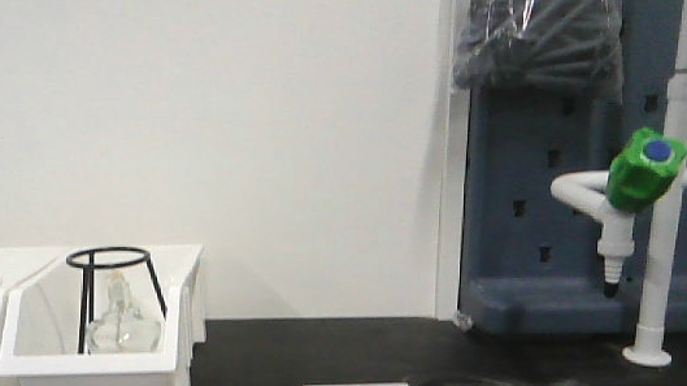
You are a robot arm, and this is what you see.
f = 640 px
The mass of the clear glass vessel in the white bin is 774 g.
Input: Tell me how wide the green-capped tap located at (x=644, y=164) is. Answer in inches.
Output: Approximately 1.6 in
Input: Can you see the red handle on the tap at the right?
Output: There is a tap at the right, but its handle is green with a blue centre, not red.
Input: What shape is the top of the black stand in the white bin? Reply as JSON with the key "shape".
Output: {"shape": "ring"}
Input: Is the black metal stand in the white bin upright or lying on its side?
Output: The black metal stand is upright.
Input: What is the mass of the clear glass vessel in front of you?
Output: 774 g
